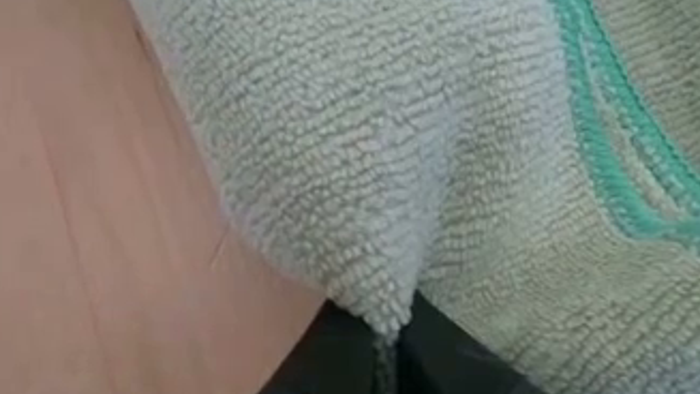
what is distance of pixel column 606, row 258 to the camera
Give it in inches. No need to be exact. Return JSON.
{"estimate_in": 5}
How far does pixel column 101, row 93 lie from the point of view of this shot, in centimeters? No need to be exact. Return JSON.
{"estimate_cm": 14}
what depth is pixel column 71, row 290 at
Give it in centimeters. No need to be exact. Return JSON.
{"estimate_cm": 14}
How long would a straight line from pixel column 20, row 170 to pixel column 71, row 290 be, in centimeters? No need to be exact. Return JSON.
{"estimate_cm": 3}
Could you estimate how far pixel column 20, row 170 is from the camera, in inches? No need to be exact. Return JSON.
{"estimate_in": 5}
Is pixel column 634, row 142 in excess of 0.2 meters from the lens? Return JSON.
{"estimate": false}
